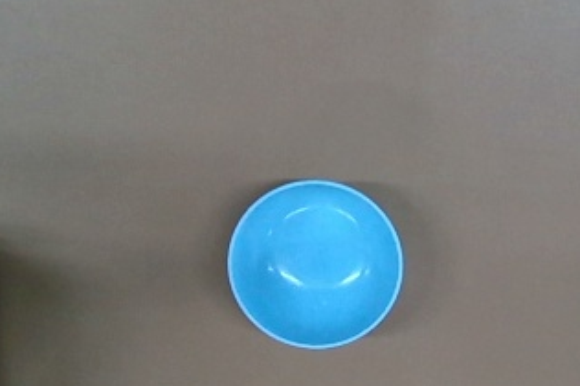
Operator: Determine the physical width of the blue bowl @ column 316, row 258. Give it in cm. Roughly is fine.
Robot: 14 cm
